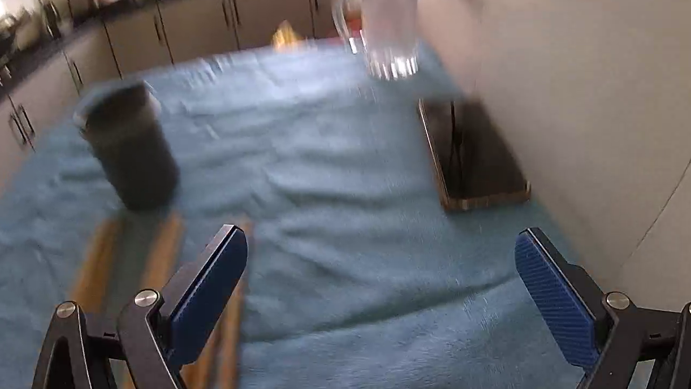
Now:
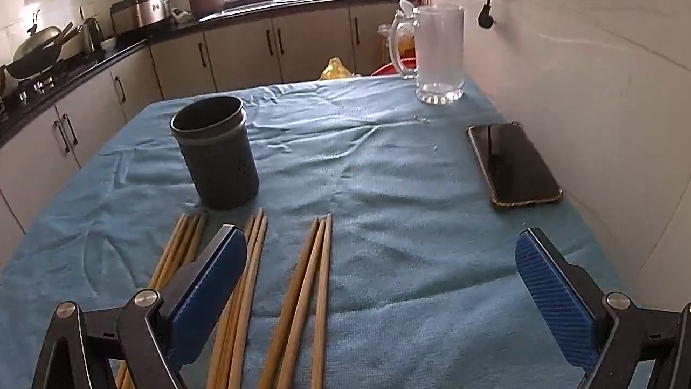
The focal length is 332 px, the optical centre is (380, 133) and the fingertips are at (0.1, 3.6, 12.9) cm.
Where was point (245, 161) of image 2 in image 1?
[162, 156]
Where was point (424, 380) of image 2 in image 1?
out of view
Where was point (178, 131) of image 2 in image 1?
[86, 130]
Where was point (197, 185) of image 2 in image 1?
[114, 185]
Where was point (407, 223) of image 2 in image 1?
[336, 229]
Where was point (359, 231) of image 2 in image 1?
[280, 239]
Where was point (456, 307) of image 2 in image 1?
[389, 342]
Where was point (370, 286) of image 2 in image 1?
[287, 310]
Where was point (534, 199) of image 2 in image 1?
[496, 194]
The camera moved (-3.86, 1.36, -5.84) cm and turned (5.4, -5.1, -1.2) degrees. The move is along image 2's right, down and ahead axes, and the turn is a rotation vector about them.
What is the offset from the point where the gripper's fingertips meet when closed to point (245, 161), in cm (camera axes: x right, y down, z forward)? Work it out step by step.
In image 1: (162, 156)
Lens distortion: too large to triangulate
Depth ≈ 32.6 cm
Right of the camera ≈ -14.1 cm
Down from the camera ≈ 3.0 cm
From the fingertips = (right, down, depth) - fingertips = (-14.1, 3.0, 32.6) - (0.1, 3.6, 12.9) = (-14.2, -0.6, 19.7) cm
If I closed now, would that point be between the fingertips? no
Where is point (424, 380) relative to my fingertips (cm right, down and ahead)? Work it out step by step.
In image 1: out of view, so can't triangulate
Depth ≈ 16.4 cm
Right of the camera ≈ 2.7 cm
Down from the camera ≈ 15.5 cm
From the fingertips = (right, down, depth) - fingertips = (2.7, 15.5, 16.4) - (0.1, 3.6, 12.9) = (2.6, 11.9, 3.5) cm
If I closed now, would that point be between the fingertips? no
